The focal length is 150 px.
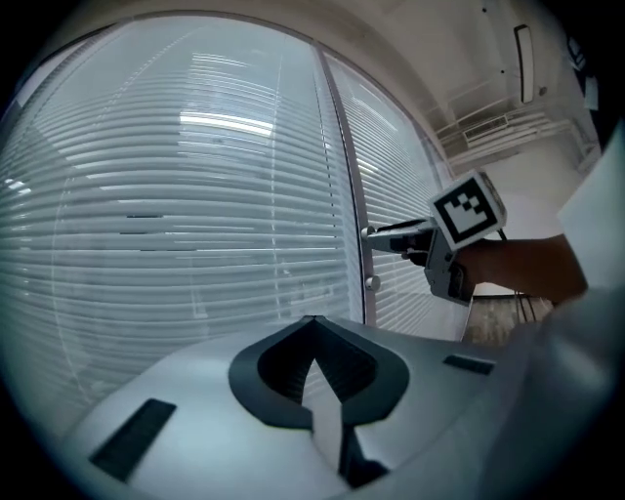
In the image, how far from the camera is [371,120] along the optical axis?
42.1cm

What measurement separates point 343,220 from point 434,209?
167mm

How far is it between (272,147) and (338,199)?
15.4 cm

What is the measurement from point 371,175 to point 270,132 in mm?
266

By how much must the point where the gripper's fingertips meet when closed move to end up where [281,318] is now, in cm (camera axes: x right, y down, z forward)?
(-5.4, 5.0, 9.0)

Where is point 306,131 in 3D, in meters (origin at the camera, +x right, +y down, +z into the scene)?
(-0.015, -0.242, 0.259)

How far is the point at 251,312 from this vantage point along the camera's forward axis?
181 millimetres

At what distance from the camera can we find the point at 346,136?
12.11 inches

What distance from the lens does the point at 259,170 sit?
0.675 feet

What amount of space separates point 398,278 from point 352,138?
39.4cm

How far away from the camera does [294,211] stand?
0.231 meters

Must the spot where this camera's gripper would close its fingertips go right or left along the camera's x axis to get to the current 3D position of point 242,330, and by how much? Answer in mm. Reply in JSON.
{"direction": "left", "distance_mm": 102}

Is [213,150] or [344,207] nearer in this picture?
[213,150]

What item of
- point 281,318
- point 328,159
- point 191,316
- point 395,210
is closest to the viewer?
point 191,316

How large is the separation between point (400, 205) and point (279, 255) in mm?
408

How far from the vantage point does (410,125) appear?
2.341ft

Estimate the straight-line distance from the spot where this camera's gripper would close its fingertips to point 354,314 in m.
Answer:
0.188

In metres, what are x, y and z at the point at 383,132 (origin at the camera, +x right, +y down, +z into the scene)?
(0.267, -0.443, 0.447)

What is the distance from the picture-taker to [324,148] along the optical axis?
27.9cm

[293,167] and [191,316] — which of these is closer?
[191,316]

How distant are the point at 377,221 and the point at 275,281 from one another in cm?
27.4

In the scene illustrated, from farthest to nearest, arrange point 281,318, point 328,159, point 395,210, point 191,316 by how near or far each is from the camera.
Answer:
point 395,210 > point 328,159 > point 281,318 > point 191,316

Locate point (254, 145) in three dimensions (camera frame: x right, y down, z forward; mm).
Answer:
(-96, -166, 203)

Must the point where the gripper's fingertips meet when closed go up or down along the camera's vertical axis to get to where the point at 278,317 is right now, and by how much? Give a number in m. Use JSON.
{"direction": "down", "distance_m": 0.048}

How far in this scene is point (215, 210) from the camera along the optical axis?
0.170 metres

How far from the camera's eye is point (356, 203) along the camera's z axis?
0.289 m
